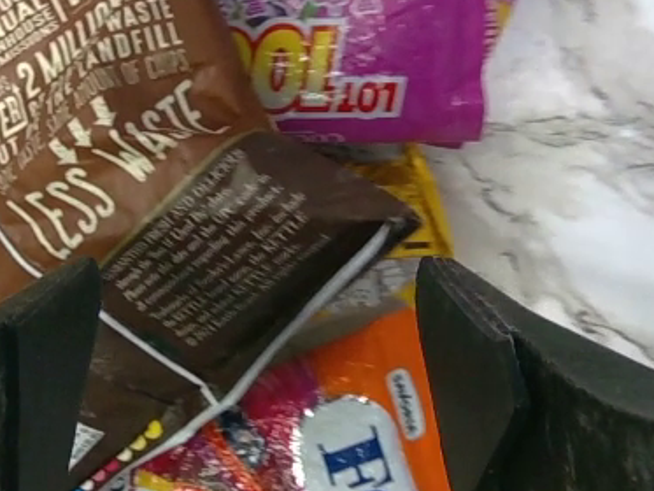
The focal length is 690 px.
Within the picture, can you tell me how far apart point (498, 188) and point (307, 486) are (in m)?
0.12

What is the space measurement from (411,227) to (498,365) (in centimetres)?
6.5

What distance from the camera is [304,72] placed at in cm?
19.3

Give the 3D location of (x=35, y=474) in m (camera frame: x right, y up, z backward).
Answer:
(-0.046, -0.036, -0.109)

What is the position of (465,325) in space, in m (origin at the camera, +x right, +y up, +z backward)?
(0.022, -0.013, -0.114)

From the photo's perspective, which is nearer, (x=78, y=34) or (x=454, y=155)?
(x=78, y=34)

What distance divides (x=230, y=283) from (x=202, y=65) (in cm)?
5.3

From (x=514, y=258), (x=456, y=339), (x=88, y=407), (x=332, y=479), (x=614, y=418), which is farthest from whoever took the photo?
(x=514, y=258)

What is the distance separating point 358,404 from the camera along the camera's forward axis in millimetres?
228

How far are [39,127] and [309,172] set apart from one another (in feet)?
0.23

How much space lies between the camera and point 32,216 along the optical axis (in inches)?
6.63

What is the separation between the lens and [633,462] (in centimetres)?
6.4

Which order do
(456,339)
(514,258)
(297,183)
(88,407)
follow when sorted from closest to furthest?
1. (456,339)
2. (297,183)
3. (88,407)
4. (514,258)

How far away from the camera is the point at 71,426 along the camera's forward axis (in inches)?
5.04

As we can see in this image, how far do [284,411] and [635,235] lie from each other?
0.438ft

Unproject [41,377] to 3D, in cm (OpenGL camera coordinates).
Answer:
(-4.6, -2.1, -11.0)

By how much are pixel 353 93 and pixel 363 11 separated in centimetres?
2.3

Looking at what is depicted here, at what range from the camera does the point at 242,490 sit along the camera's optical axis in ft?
0.76

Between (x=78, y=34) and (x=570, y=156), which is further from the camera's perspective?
(x=570, y=156)

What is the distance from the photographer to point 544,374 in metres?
0.09

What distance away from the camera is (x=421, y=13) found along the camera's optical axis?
0.600 ft

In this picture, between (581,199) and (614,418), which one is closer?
(614,418)

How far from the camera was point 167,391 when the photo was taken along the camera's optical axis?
0.638 ft
